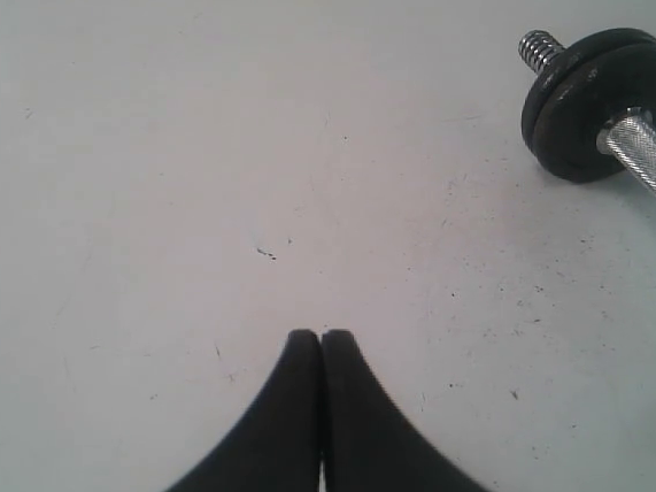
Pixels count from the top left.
[request] Compute the depth of the spot at (632, 296) in camera coordinates.
[reply] 29.7 centimeters
[request] Judging by depth only, is the spot at (101, 181) nearer to the viewer than the spot at (587, 477)?
[reply] no
[request] Give me the range from the camera to the spot at (225, 485).
[reply] 7.0 centimeters
